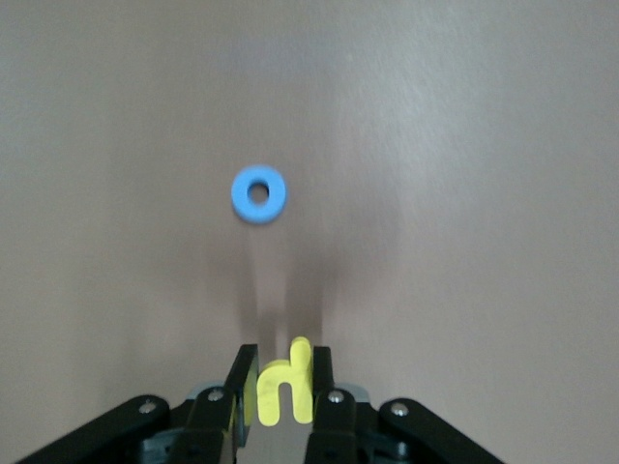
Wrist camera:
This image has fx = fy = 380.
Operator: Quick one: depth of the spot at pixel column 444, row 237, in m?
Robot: 0.175 meters.
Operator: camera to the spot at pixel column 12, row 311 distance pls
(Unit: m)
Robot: 0.185 meters.
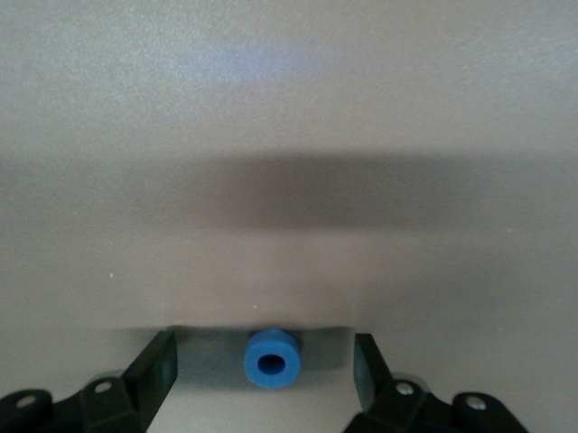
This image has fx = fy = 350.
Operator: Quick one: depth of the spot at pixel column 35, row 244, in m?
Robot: 0.141 meters.
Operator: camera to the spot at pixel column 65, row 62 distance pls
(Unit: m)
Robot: 0.124 meters.
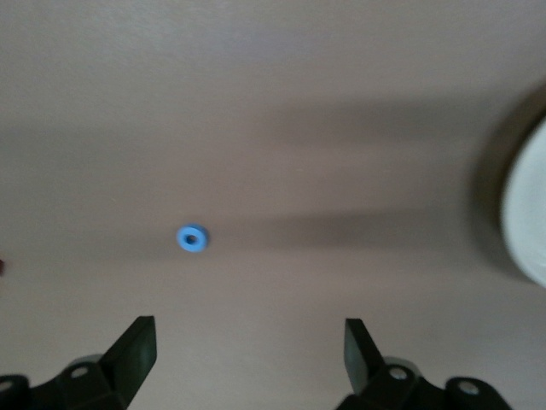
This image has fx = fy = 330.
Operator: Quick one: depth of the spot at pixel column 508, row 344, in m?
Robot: 0.329 meters.
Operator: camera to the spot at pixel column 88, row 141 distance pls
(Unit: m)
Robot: 0.272 meters.
